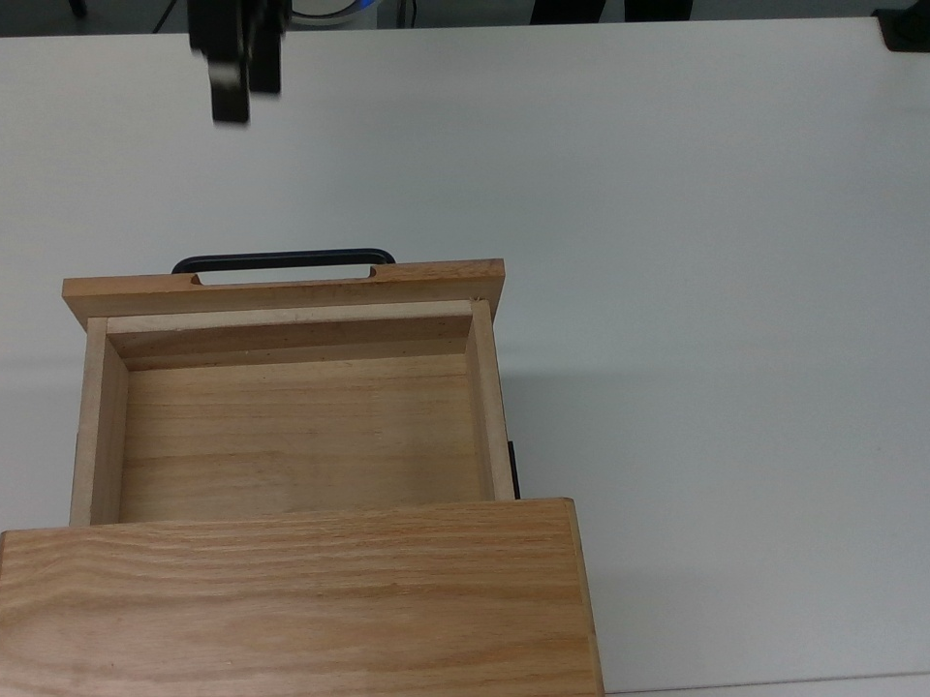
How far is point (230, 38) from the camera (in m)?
0.472
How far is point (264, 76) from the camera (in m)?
0.587
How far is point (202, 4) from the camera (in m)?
0.466
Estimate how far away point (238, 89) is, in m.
0.510
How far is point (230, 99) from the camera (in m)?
0.506
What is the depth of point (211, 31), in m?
0.497
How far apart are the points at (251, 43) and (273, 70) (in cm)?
2.2
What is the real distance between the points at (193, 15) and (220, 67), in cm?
3.6
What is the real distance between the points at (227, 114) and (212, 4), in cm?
6.6
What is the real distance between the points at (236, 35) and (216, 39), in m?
0.012
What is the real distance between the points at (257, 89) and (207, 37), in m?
0.116
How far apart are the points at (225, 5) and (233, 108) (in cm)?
6.2
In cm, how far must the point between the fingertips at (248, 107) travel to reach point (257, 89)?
3.9
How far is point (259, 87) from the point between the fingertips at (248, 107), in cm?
3.9
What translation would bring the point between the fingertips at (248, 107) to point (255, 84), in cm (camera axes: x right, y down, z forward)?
0.0, -2.5, 3.1
